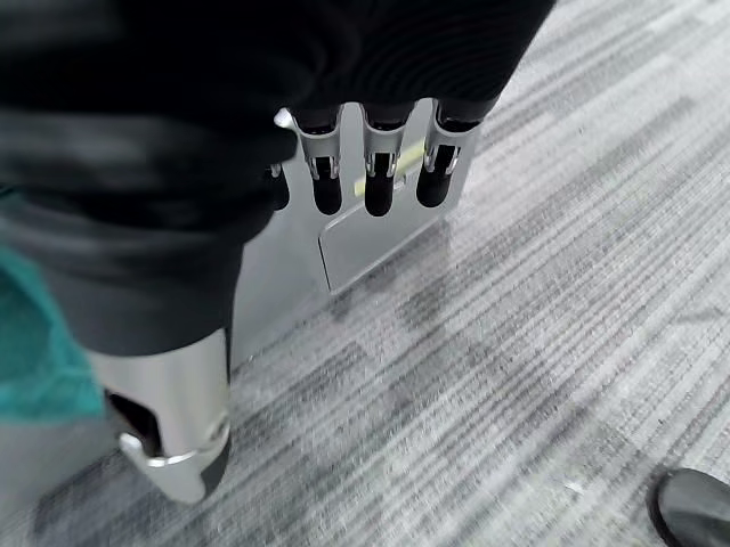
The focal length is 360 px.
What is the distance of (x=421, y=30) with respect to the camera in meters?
0.050

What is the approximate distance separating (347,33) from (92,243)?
42 millimetres

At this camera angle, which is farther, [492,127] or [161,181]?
[492,127]

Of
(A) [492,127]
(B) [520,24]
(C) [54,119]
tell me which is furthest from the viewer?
(A) [492,127]

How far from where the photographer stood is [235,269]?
0.063m

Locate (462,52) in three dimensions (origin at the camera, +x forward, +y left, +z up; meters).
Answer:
(0.057, -0.018, 0.037)

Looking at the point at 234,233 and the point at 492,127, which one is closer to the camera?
the point at 234,233

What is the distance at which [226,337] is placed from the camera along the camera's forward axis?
75 millimetres

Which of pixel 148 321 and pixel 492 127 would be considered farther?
pixel 492 127

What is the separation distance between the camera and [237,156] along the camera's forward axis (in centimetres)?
4.8

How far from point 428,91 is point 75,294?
0.213 feet

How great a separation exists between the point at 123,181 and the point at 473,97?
6.5 centimetres

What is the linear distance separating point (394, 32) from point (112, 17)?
0.110ft

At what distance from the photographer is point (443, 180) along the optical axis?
0.161 m

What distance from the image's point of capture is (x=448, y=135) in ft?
0.407

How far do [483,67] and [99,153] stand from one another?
0.199ft

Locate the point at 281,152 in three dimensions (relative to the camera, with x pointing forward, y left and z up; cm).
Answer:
(5.4, 1.0, 2.1)

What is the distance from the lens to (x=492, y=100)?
3.48 inches

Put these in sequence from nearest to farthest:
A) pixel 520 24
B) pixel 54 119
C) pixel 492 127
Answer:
pixel 54 119 → pixel 520 24 → pixel 492 127

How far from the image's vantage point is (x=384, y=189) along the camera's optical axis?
0.181 meters

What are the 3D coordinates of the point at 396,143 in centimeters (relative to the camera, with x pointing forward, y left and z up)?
(13.9, -1.9, 5.7)

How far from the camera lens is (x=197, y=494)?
0.086 m

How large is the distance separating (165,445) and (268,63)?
0.067m
